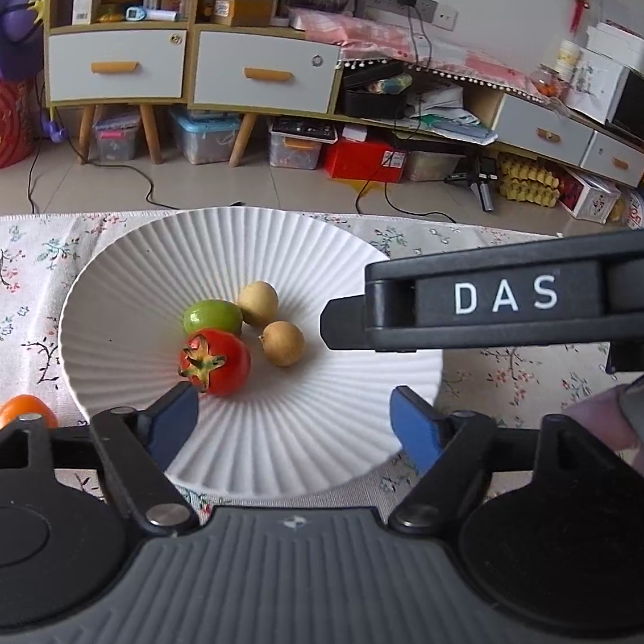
the red tomato located at (214, 357) vs the green fruit located at (207, 314) nearer = The red tomato.
width of the red tomato located at (214, 357) in scene = 36 mm.
